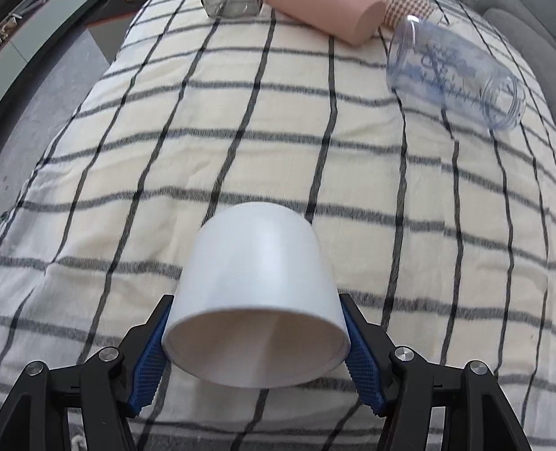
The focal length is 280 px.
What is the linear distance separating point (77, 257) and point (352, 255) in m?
0.184

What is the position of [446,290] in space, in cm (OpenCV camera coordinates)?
(11.2, 4.2, 15.4)

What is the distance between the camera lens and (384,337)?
0.264ft

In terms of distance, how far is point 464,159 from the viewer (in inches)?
7.26

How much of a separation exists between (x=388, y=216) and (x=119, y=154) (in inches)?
7.91

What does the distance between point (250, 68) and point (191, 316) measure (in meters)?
0.210

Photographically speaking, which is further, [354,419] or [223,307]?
[354,419]

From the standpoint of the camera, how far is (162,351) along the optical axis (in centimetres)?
8.3

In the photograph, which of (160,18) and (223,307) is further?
(160,18)

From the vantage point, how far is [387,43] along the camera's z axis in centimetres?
22.8

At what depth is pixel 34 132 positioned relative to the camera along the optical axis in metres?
0.825

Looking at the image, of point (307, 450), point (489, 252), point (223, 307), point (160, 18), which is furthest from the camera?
point (160, 18)

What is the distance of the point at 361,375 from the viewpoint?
77 mm

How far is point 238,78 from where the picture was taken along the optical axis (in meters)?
0.206

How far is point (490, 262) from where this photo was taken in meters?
0.159

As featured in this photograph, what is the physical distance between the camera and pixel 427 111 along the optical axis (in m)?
0.198

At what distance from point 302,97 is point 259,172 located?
0.076 meters

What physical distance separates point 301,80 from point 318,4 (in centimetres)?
8.5

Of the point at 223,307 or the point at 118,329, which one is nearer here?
the point at 223,307

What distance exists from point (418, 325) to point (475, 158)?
148mm

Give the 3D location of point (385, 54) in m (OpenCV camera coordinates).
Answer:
(0.110, -0.170, 0.222)

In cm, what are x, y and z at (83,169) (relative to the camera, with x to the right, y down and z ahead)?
(-15.7, -4.7, 18.1)

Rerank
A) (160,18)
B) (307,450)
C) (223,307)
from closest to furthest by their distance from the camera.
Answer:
(223,307) < (307,450) < (160,18)
